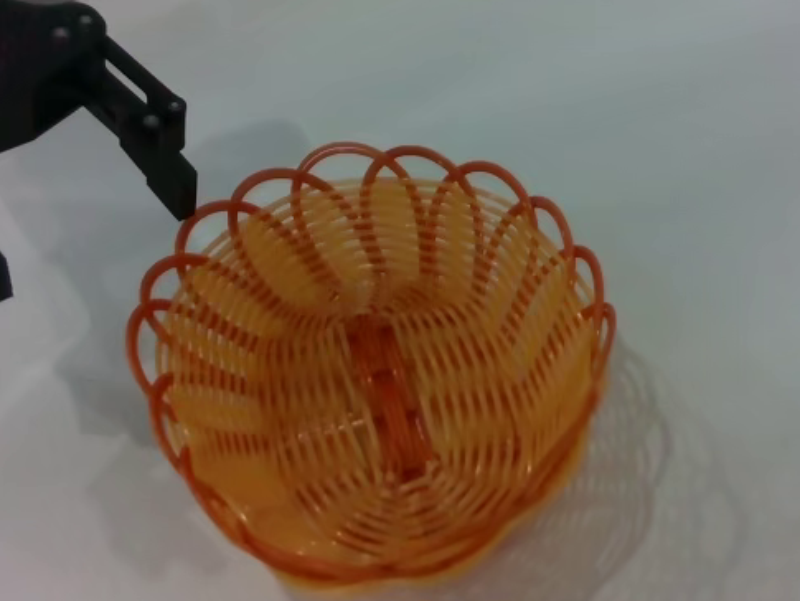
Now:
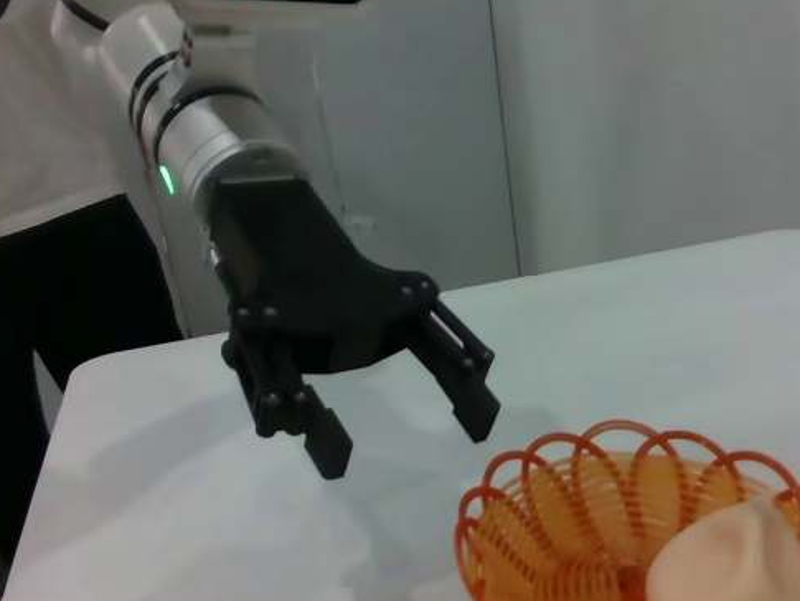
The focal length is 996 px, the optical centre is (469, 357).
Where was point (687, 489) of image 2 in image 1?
[422, 213]
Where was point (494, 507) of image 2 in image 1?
[194, 276]
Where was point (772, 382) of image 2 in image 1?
[551, 54]
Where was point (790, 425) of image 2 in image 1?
[564, 107]
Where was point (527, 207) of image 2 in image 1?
out of view
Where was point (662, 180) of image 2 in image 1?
out of view
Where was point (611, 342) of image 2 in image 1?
[378, 21]
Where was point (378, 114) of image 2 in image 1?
out of view
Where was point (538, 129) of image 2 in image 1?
out of view
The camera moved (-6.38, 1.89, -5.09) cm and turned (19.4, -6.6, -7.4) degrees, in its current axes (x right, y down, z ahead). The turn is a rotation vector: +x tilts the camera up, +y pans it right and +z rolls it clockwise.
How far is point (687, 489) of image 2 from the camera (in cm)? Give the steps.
In image 1: (422, 213)
Lens distortion: small
Without the rotation = (422, 213) rotated by (-19.4, 6.6, 7.4) degrees = (535, 556)
Disparity in x = 535 - 687 = -152 px
Pixels from centre = 535 - 469 = 66 px
Depth = (focal length * move right - pixels from centre * move ahead) / disparity = (996 * (-6.38) - 66 * (-5.09)) / (-152) = (-6354.48 - (-335.94)) / (-152) = -6018.54 / (-152) = 39.6 cm
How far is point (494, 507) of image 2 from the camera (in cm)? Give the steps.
In image 1: (194, 276)
Lens distortion: small
Without the rotation = (194, 276) rotated by (-19.4, 6.6, 7.4) degrees = (300, 588)
Disparity in x = 300 - 494 = -194 px
Pixels from centre = 300 - 469 = -169 px
Depth = (focal length * move right - pixels from centre * move ahead) / disparity = (996 * (-6.38) - (-169) * (-5.09)) / (-194) = (-6354.48 - 860.21) / (-194) = -7214.69 / (-194) = 37.2 cm
